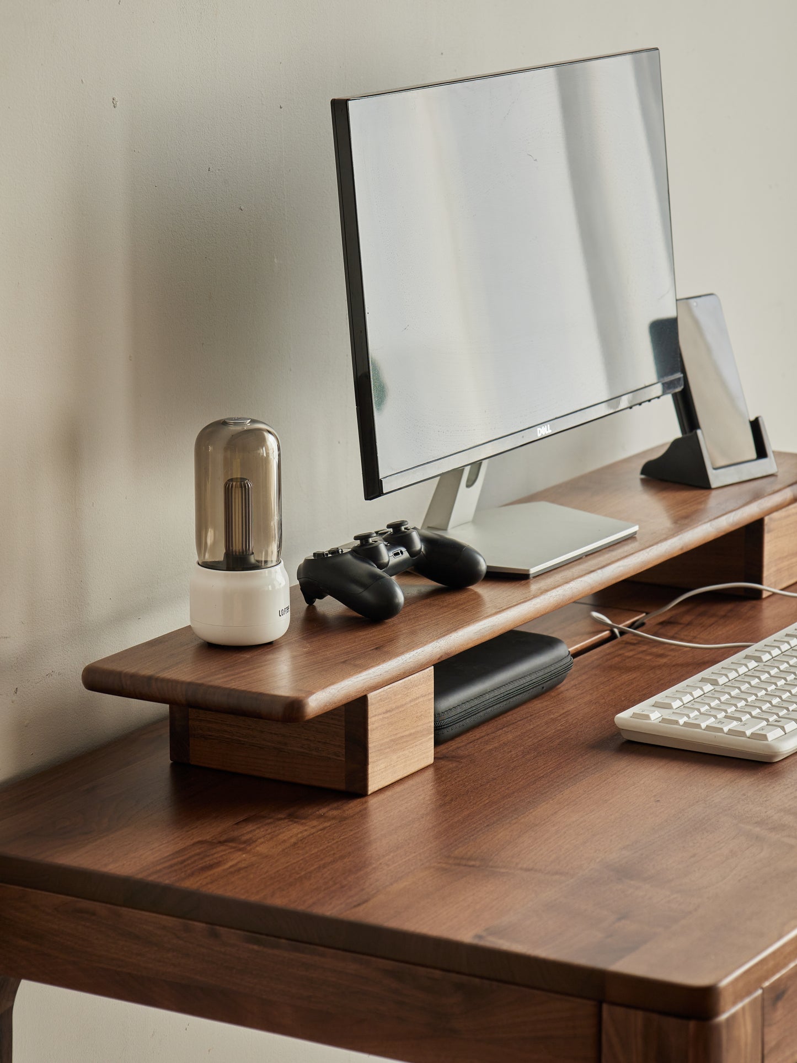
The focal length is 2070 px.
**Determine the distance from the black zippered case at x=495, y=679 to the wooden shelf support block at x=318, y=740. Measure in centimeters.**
20.6 centimeters

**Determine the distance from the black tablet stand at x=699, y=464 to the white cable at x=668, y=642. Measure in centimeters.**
26.5 centimeters

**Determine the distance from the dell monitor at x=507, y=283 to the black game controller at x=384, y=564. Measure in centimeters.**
30.6 centimeters

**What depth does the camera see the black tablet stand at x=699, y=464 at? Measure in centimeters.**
204.5 centimeters

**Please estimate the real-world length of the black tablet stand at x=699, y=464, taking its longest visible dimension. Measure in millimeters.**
132 millimeters

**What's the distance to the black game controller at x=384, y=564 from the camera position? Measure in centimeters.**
162.1 centimeters

